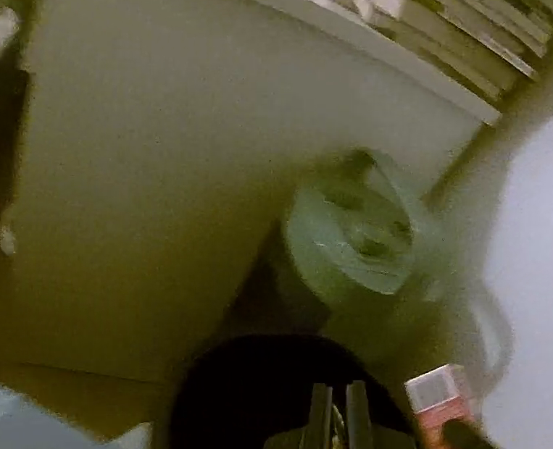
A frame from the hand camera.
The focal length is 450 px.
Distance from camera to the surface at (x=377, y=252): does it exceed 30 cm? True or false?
True.

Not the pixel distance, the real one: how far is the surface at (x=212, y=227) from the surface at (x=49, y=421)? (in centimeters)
41.6 cm.

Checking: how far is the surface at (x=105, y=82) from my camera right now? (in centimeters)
45.8 cm.

